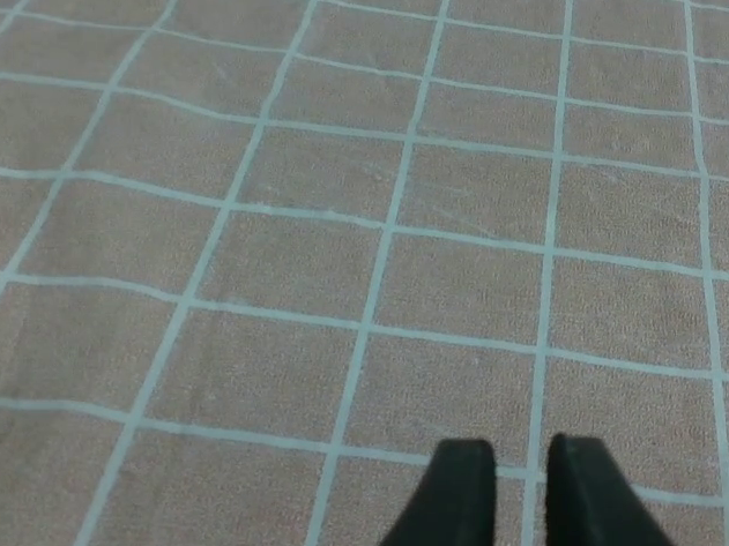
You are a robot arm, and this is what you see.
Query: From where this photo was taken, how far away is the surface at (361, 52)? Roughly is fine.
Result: 38 cm
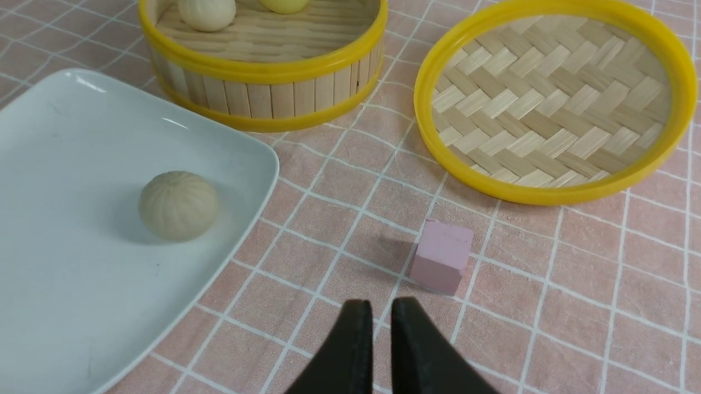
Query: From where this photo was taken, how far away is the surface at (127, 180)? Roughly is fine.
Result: 40 cm
